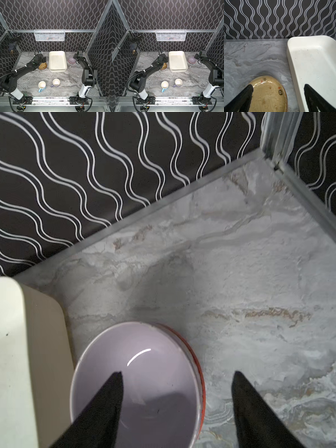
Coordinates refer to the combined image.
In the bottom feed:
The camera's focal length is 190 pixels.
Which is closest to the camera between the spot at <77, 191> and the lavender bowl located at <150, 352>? the lavender bowl located at <150, 352>
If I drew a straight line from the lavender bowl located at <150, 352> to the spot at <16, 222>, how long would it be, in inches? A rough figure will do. about 11 in
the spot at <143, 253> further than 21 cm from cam yes
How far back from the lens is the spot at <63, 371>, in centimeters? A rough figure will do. about 24 cm
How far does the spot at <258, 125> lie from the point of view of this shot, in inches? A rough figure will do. about 12 in
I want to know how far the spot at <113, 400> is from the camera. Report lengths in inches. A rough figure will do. about 3 in
